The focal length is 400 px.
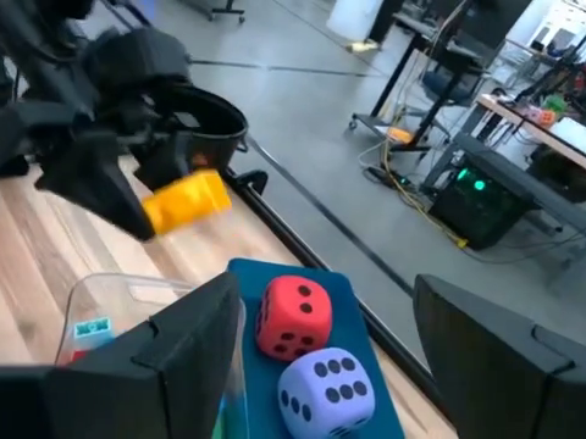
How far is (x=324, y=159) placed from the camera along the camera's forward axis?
3.253m

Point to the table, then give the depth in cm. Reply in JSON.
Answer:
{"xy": [573, 153], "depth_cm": 241.8}

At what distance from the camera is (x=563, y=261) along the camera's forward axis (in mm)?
3419

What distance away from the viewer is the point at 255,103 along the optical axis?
3.622m

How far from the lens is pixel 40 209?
1.830 ft

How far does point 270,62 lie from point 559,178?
3191 millimetres

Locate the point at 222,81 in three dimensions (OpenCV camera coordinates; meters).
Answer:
(-0.660, -1.302, 3.716)

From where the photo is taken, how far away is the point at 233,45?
460.7cm

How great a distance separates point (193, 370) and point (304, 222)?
243.0cm

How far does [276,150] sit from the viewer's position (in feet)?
10.032

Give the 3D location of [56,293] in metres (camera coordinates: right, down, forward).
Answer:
(-0.285, 0.089, 0.471)

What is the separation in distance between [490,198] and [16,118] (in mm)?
3111

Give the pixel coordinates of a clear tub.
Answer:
(110, 289)

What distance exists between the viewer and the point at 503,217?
9.327 ft

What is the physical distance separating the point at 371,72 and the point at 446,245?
3.340m

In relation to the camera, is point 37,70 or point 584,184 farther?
point 584,184

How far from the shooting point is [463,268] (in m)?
2.731

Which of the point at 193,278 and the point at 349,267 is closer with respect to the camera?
the point at 193,278

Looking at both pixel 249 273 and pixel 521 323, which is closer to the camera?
pixel 521 323
